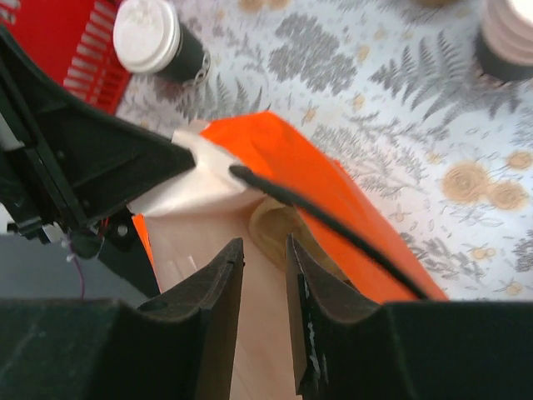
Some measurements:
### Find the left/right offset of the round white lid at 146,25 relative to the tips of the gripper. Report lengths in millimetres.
138mm to the left

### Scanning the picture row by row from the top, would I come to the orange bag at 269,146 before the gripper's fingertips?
yes

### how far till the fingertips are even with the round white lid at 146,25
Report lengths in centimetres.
31.4cm

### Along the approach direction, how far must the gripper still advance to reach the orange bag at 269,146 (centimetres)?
8.0cm

